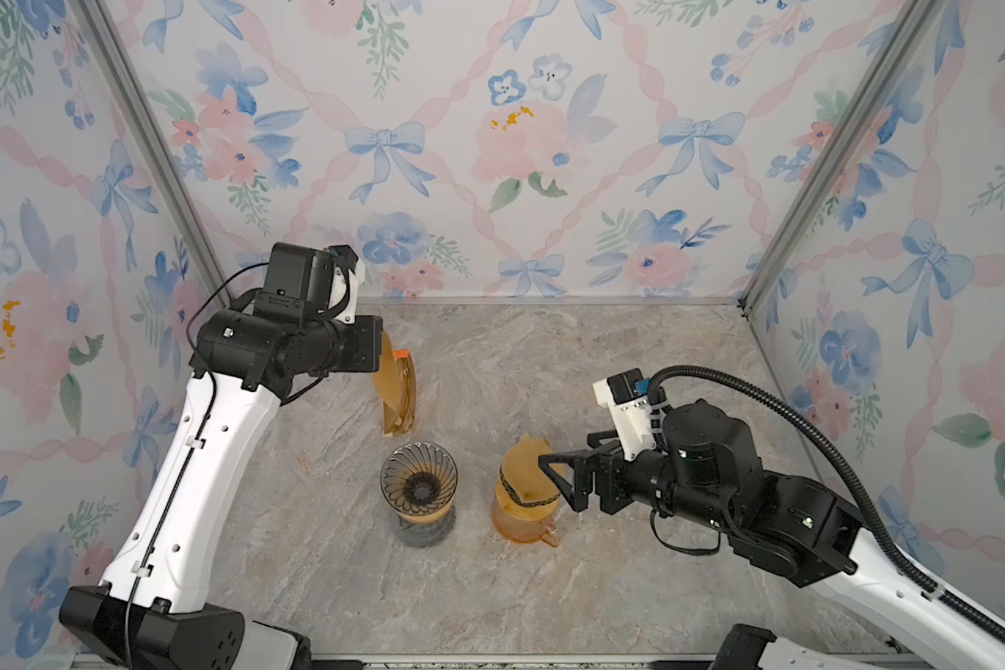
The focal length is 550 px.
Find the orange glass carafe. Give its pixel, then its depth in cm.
(528, 530), 90.6 cm
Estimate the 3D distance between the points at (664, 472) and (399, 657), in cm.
48.8
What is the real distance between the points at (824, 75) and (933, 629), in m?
0.87
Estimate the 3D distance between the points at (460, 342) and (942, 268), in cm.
79.7
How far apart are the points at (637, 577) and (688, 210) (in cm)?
72.0
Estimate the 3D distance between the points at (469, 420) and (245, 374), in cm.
63.8
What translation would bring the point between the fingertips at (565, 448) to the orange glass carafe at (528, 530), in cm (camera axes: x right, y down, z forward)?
-1.7, 17.4, 22.6
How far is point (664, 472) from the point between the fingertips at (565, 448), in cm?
14.6
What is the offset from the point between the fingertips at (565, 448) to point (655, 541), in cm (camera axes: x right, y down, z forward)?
7.5, 8.2, -10.0
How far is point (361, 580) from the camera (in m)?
0.86
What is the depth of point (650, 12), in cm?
84.3
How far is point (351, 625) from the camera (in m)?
0.81
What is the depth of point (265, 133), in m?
0.98
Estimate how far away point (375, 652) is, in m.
0.79
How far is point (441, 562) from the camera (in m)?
0.87
